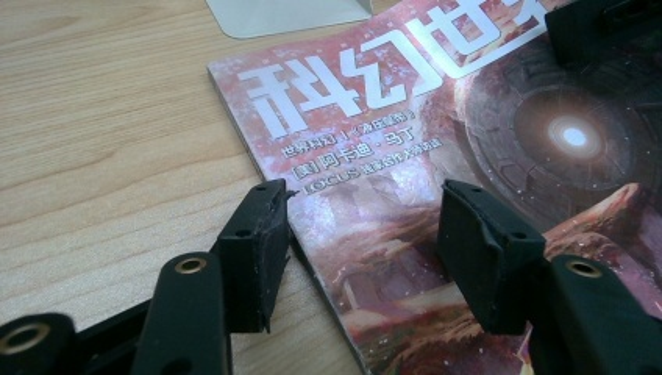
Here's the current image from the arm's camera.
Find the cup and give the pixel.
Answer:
Not in the image.
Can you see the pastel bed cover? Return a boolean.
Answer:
False
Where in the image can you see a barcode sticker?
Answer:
Barcode sticker not found.
